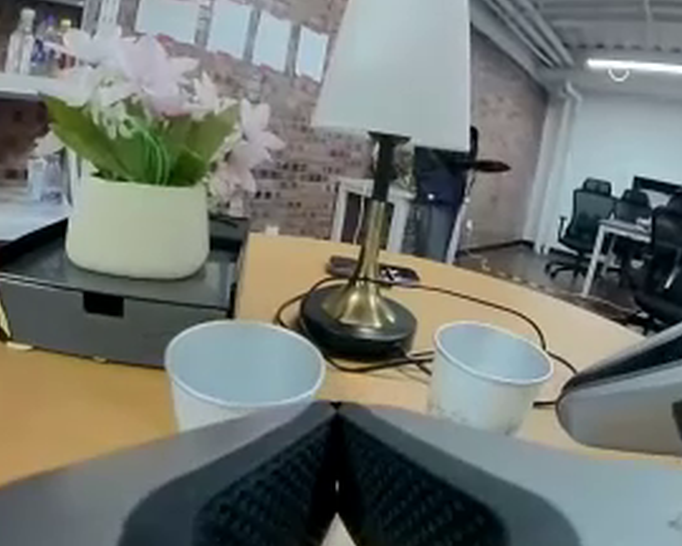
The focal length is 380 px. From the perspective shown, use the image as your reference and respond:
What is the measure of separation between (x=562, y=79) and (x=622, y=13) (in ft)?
5.088

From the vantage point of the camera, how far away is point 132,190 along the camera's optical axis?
26.6 centimetres

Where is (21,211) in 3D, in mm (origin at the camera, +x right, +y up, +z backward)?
(-998, 164, -963)

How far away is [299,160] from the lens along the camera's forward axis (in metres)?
2.240

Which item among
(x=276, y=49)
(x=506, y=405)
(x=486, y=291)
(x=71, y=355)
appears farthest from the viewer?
(x=276, y=49)

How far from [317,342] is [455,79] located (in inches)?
10.90

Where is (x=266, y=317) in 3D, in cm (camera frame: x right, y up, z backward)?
(-8.1, -4.9, -41.2)

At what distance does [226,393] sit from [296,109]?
2.151 meters

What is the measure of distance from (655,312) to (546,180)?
12.802 feet

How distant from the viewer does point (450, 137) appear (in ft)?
1.002

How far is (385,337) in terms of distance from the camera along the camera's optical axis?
0.367 metres

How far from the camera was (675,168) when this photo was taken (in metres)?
3.680

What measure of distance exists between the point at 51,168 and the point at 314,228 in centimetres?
170.8

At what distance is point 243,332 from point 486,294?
0.512 m

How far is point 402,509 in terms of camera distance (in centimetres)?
8.1

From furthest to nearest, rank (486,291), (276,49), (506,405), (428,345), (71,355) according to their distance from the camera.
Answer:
(276,49)
(486,291)
(428,345)
(71,355)
(506,405)

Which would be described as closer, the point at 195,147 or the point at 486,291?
the point at 195,147

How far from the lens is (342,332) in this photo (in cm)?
36.5

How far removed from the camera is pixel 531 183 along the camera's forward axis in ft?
16.921

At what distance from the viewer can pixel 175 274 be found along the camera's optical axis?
299 mm

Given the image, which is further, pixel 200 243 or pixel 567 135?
pixel 567 135

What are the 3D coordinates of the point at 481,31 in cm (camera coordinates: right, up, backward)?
(138.8, 229.3, -311.0)

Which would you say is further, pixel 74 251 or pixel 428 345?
pixel 428 345
